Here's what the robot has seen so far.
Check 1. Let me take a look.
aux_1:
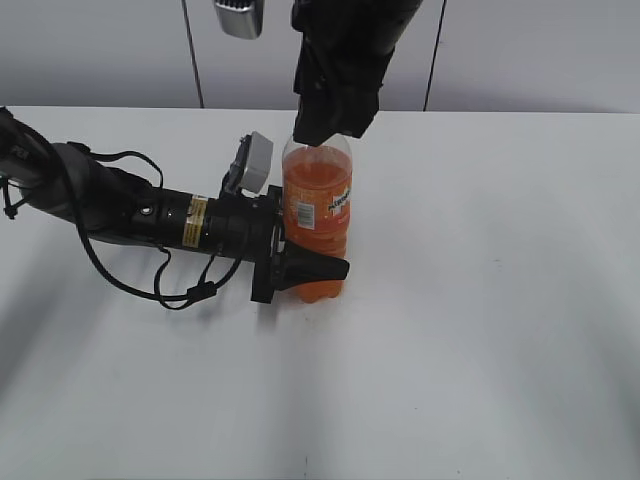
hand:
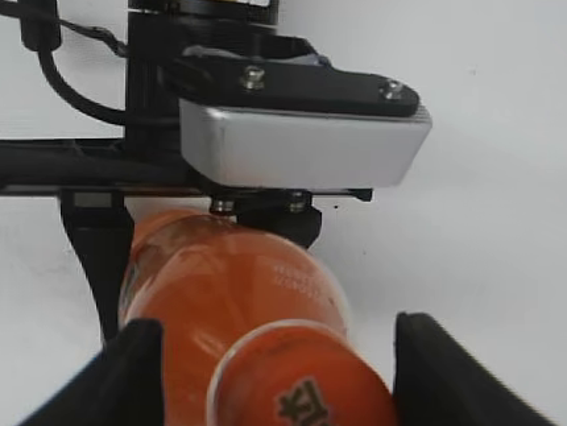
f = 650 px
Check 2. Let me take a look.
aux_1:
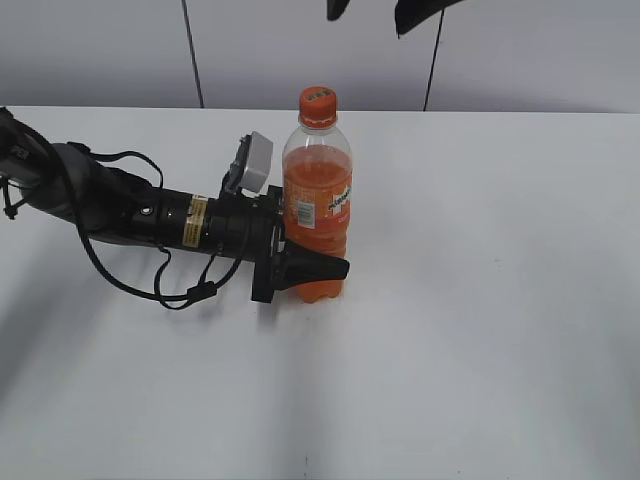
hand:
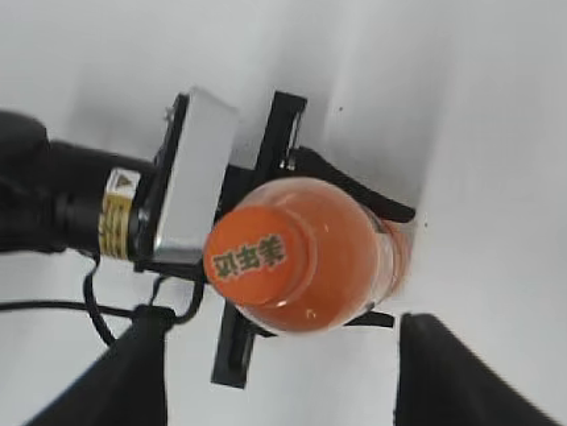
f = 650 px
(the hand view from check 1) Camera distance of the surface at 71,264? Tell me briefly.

0.319 m, roughly.

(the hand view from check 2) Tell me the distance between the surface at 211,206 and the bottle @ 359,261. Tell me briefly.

Estimated: 0.084 m.

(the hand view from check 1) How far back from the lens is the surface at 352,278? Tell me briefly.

That's 0.358 m.

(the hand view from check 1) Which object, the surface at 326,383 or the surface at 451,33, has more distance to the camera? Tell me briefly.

That would be the surface at 451,33.

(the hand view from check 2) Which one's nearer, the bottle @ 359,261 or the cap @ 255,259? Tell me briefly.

the cap

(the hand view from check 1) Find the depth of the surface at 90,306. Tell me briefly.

I'd say 0.322 m.

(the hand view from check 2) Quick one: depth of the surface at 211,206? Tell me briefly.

0.279 m or so.

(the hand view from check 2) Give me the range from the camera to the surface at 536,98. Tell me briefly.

It's 0.393 m away.

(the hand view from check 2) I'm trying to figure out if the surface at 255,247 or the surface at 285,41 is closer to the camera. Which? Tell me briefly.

The nearer one is the surface at 255,247.

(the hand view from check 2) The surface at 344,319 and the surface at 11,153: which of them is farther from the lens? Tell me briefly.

Probably the surface at 11,153.

